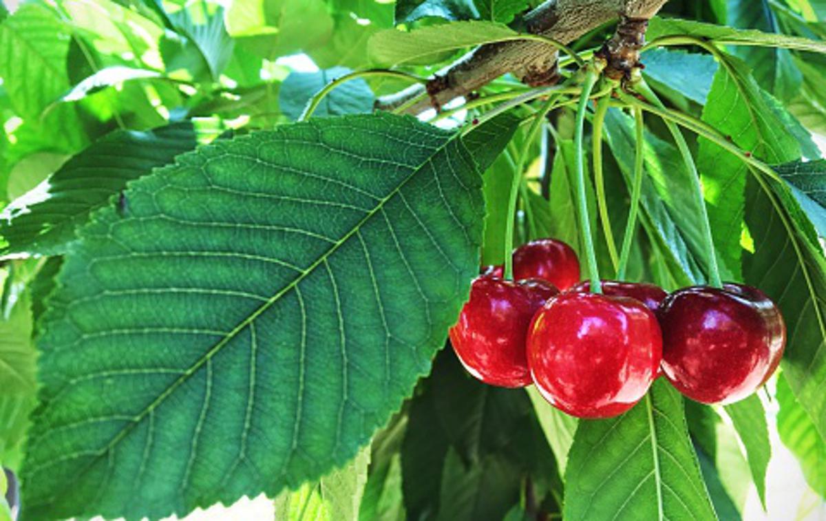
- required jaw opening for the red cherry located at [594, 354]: 2.4 centimeters
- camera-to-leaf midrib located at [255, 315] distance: 22.0 centimeters
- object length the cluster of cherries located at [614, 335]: 6.0 centimeters
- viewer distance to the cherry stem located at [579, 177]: 26.5 centimeters
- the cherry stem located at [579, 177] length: 4.3 centimeters
